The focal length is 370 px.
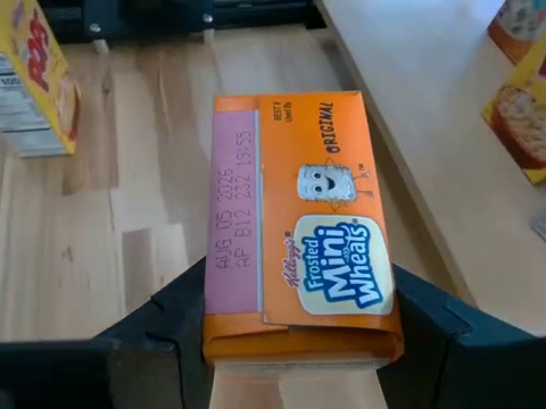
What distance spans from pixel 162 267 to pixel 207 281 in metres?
0.190

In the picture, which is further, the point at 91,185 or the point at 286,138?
the point at 91,185

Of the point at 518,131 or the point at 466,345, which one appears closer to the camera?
the point at 466,345

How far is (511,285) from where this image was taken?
22.8 cm

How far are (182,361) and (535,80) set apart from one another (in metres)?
0.283

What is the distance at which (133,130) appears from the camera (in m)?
0.314

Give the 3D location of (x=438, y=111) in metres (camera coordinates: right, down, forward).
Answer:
(0.130, -0.073, 0.295)

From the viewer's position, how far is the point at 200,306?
0.073 meters

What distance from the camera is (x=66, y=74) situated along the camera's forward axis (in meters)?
0.296

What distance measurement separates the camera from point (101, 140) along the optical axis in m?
0.306

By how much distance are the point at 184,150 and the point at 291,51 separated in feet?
0.543

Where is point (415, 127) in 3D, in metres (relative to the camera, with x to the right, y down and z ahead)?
(0.108, -0.058, 0.285)

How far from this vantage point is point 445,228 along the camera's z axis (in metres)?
0.244

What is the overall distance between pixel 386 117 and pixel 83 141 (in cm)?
24.8

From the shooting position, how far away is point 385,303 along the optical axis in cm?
7.8

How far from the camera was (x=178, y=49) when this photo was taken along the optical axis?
14.57 inches

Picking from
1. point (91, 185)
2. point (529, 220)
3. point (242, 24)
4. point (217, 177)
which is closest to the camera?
point (217, 177)

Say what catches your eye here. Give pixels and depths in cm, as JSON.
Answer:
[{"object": "pink side panel", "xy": [228, 283], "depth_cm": 7.9}]
